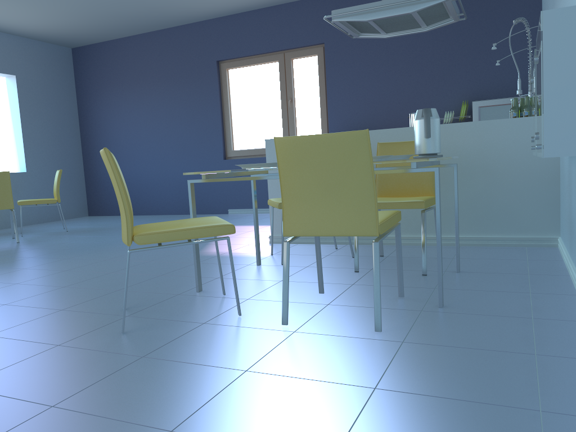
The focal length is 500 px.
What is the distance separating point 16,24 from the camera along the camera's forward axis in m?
6.09

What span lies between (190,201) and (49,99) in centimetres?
565

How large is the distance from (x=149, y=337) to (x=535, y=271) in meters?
1.85

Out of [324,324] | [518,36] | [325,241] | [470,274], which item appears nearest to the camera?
[324,324]

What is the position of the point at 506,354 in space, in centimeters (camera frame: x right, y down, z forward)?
(65, 41, 148)

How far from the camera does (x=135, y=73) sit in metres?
6.94

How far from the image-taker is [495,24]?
197 inches

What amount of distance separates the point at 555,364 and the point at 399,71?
14.9 ft

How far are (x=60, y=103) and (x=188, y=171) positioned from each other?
222cm

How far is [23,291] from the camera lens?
8.93 ft

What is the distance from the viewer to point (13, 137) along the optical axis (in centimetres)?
670

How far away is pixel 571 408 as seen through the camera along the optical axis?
1.15m

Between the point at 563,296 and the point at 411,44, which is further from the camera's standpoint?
the point at 411,44

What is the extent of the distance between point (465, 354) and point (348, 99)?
4.58 meters

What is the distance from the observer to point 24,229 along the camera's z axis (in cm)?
620

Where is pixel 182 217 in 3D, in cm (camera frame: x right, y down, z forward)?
(-136, 3, 643)

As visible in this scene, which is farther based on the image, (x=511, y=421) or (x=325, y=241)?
(x=325, y=241)

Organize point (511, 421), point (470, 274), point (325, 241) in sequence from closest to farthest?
point (511, 421) → point (470, 274) → point (325, 241)

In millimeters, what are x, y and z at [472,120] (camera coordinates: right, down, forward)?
(1797, -933, 4852)

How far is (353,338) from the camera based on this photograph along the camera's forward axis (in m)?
1.69

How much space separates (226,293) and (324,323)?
681mm

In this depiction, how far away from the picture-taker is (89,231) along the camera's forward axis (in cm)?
550

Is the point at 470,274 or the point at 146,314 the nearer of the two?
the point at 146,314
